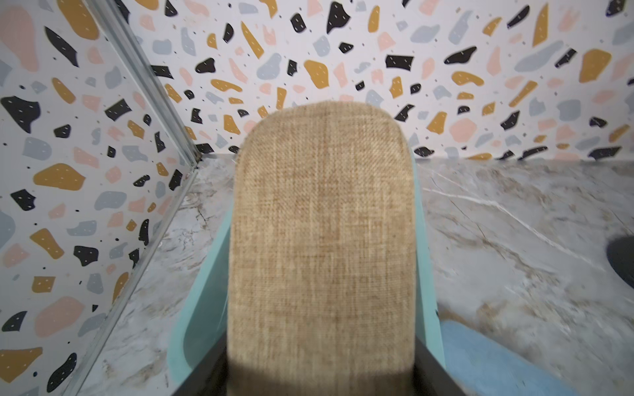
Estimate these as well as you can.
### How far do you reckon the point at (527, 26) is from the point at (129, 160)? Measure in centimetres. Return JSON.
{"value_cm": 76.6}

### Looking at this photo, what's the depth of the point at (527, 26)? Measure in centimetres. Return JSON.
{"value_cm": 36.8}

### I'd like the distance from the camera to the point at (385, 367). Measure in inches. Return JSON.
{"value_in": 2.5}

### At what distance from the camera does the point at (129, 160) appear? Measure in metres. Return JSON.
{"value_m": 0.462}

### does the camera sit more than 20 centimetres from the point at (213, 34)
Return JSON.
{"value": true}

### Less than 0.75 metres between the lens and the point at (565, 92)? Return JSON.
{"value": true}

